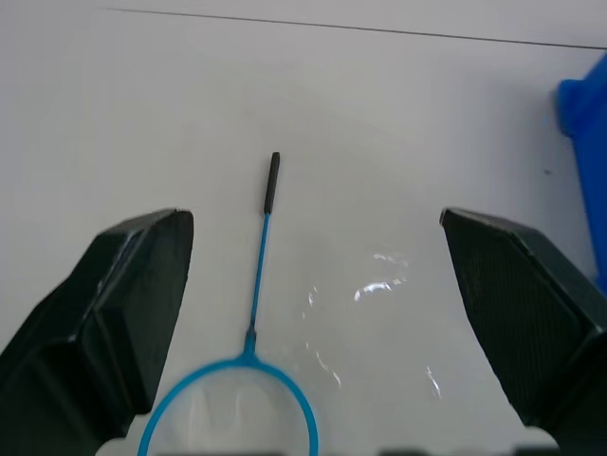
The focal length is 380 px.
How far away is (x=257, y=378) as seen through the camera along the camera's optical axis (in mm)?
150

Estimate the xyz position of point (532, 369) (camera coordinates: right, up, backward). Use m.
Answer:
(0.041, -0.026, -0.064)

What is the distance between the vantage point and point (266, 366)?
0.152 metres

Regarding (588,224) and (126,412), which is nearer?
(126,412)

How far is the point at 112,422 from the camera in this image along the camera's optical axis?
0.204 feet

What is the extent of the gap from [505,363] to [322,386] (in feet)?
0.290

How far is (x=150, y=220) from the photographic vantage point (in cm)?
7.6

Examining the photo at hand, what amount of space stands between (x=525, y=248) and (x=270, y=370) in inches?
4.49

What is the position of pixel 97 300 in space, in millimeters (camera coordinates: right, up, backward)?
(-32, -12, -58)

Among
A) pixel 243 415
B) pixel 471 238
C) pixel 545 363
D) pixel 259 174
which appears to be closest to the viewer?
pixel 545 363

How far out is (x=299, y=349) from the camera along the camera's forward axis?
152 millimetres

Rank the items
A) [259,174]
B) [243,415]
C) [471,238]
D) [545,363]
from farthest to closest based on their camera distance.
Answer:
[259,174]
[243,415]
[471,238]
[545,363]

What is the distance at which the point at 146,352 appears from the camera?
0.068 metres

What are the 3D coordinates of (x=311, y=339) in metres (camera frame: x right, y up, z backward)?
(0.005, -0.048, -0.153)

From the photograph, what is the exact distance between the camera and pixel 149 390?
6.9cm

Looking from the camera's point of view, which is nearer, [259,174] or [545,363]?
[545,363]

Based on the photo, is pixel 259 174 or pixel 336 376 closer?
pixel 336 376

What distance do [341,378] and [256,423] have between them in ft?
0.123

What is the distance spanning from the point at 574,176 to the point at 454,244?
158mm

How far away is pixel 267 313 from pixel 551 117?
0.204 metres

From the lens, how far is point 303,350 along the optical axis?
0.498 feet

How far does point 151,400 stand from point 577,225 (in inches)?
8.04

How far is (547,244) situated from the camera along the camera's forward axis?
0.067 metres
